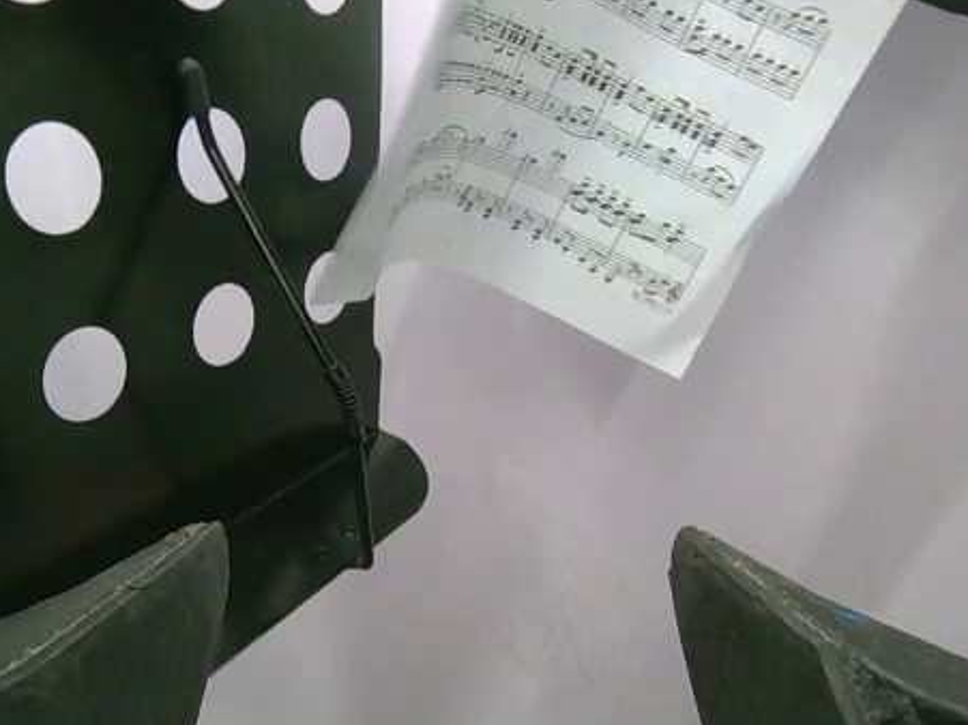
Prompt: Compute the distance along the gripper's forward axis from the finger tips to the white printed sheet-music paper page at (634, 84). Give it in cm. No need to be exact.
Response: 21

Prompt: Need to know: does aligning with the white printed sheet-music paper page require a leftward move of the jaws?
Response: No.

